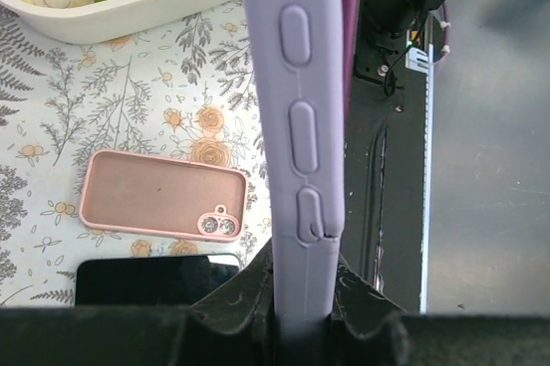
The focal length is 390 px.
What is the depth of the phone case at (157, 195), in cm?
36.4
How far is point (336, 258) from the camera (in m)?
0.073
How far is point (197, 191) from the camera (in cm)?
39.3
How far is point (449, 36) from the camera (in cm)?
56.3
